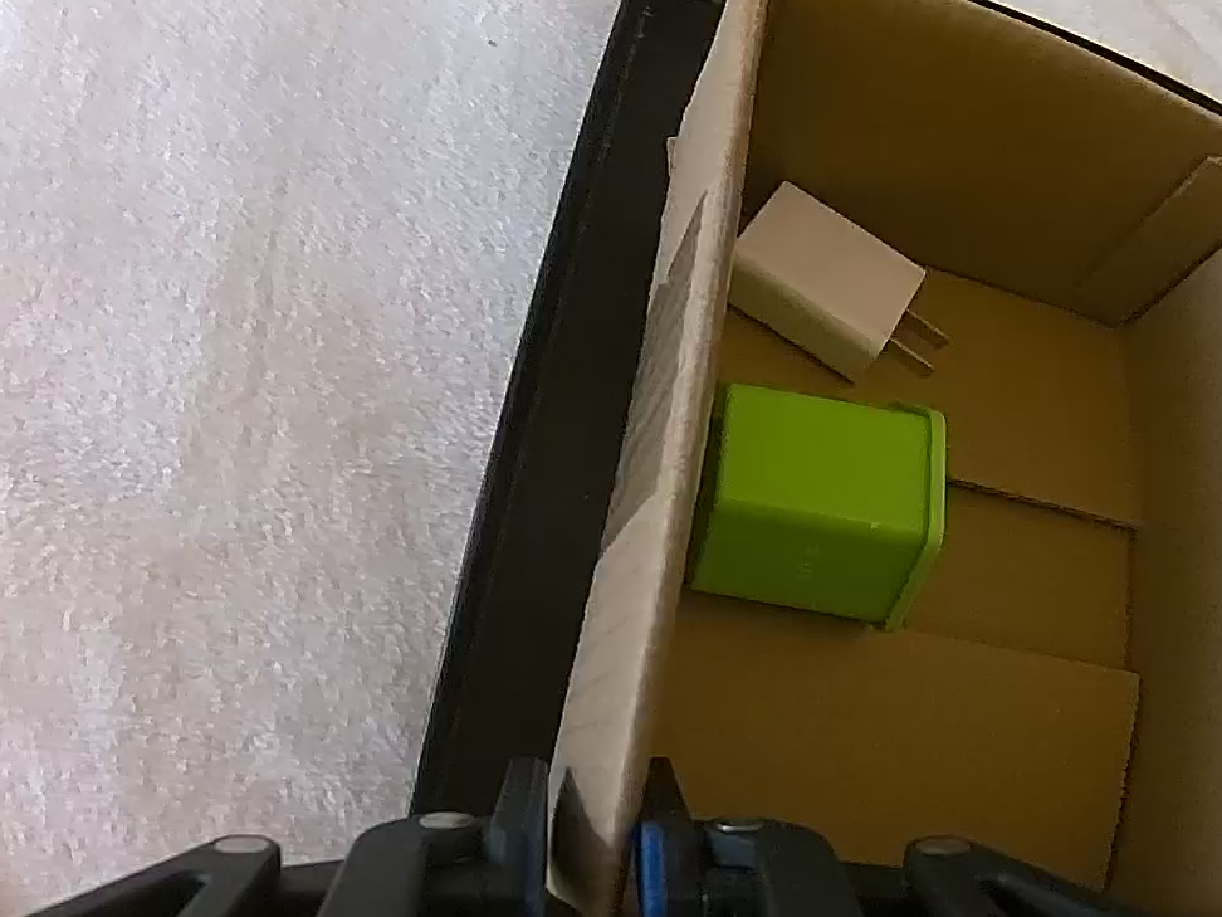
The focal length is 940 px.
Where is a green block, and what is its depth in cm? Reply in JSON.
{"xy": [819, 502], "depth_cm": 18.5}
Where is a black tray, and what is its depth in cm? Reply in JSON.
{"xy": [567, 445], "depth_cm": 23.2}
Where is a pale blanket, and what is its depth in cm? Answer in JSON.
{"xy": [86, 155], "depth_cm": 24.8}
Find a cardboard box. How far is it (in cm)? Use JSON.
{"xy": [1125, 683], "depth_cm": 21.9}
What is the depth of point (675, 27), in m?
0.281
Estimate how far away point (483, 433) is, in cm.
23.6
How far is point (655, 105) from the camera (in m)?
0.267
